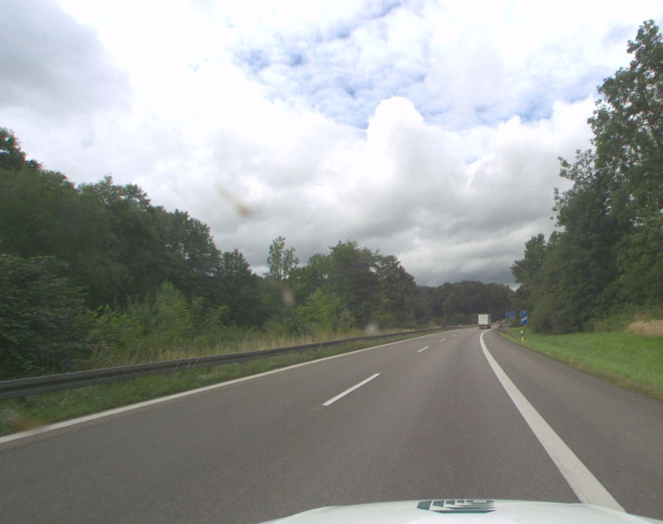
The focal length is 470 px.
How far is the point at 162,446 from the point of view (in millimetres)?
6629

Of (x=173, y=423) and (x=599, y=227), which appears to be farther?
(x=599, y=227)

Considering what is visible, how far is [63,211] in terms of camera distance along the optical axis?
1270 inches

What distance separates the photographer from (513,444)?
5.31 m

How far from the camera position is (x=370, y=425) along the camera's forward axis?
23.1ft

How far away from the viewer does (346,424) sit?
284 inches

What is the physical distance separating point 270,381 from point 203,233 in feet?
202

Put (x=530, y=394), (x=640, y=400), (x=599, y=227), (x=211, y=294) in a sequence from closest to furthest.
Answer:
(x=640, y=400)
(x=530, y=394)
(x=599, y=227)
(x=211, y=294)

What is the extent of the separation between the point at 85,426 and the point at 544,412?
7.43 m

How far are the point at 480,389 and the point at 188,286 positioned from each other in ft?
205

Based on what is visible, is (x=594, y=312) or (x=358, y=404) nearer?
(x=358, y=404)

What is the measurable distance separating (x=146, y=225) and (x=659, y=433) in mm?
64239

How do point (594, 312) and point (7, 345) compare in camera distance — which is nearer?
point (7, 345)

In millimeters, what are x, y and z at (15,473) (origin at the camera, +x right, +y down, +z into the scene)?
(-3284, 2290, 5828)

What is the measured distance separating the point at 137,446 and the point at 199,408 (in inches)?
119

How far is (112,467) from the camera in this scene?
18.8ft

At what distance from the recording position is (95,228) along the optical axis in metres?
33.7

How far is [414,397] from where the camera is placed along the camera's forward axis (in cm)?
952

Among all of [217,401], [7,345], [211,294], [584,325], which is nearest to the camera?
[217,401]

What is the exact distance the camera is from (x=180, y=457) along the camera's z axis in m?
5.98

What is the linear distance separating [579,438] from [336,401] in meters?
5.29

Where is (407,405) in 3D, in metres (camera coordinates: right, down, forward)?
(1.42, 2.64, 8.48)

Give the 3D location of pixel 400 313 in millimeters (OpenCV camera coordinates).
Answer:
(10630, 7729, 70948)
